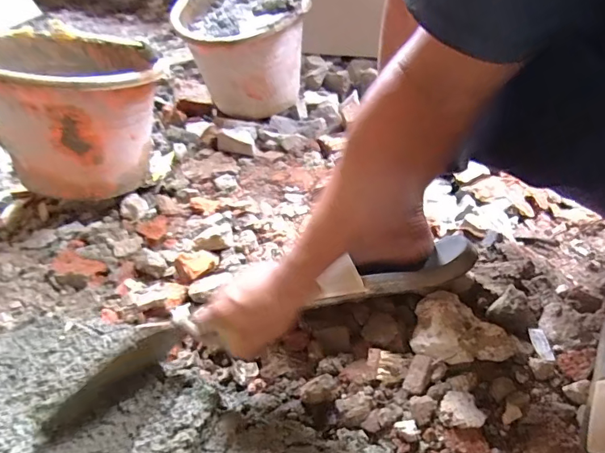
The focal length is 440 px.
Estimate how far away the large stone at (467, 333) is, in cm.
51.4
